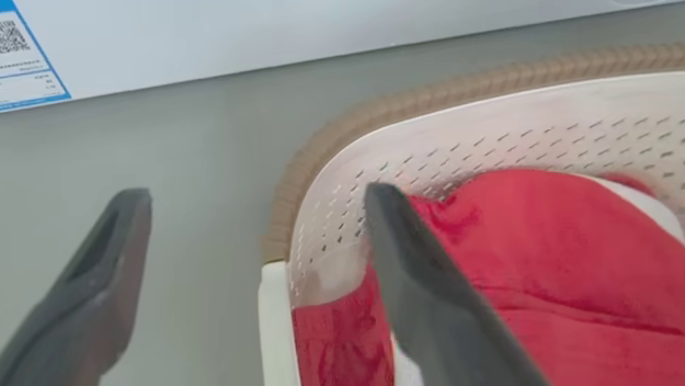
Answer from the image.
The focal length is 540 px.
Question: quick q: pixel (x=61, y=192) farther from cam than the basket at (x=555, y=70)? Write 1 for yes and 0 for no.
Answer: 1

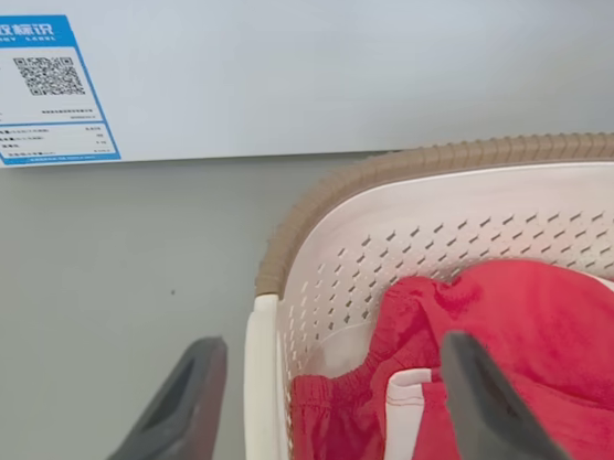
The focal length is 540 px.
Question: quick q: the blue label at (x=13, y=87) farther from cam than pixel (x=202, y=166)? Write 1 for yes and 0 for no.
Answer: 0

